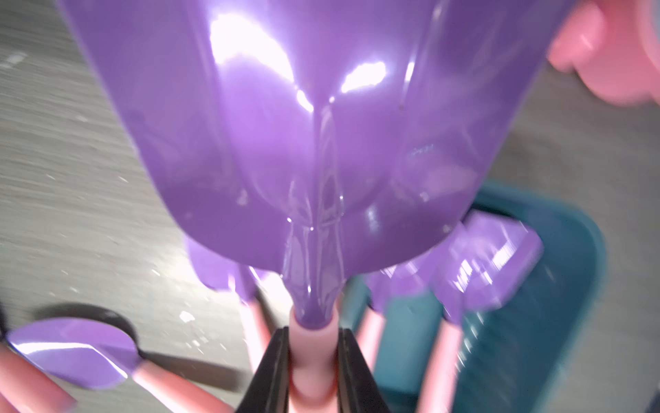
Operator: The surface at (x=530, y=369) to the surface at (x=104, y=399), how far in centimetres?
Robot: 40.9 cm
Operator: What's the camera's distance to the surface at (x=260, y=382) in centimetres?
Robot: 6.1 cm
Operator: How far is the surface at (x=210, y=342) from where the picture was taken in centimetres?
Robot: 23.2 cm
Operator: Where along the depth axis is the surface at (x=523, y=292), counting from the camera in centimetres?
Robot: 21.1 cm
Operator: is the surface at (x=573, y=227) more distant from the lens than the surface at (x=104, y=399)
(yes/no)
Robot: no
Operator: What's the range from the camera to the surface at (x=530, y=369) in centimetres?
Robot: 18.8 cm
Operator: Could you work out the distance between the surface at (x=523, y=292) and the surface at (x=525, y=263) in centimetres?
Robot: 4.2 cm
